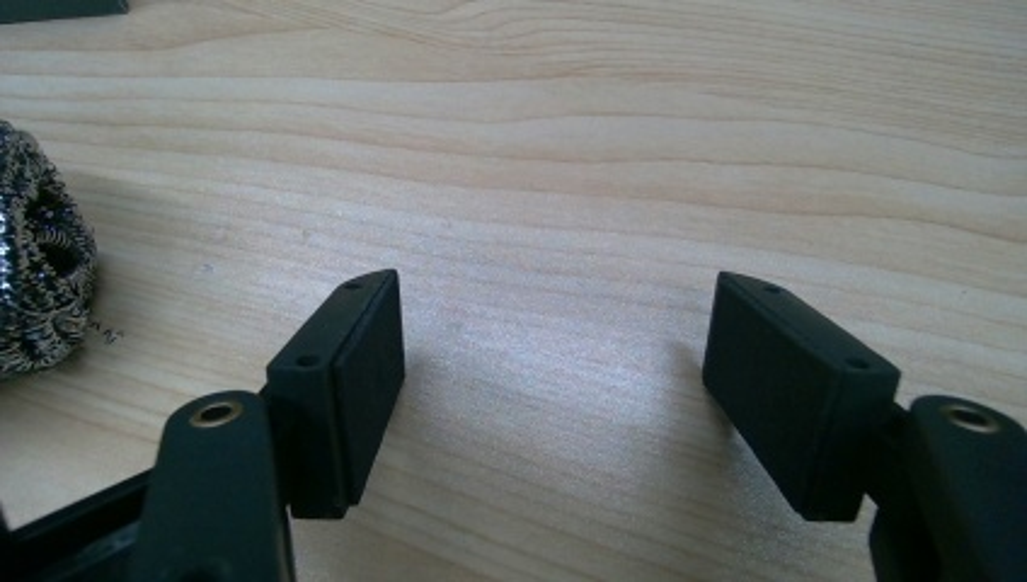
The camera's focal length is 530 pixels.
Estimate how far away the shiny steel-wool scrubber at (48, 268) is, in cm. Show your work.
Actual size ≈ 4.0 cm
Endpoints: (48, 163), (48, 367)
Size in the image = 367 - 163 = 204 px
Distance from the camera = focal length × actual size / size in the image = 530 × 4.0 / 204 = 10.4 cm
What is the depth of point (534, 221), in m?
0.13
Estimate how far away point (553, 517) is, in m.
0.09
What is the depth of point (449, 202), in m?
0.13
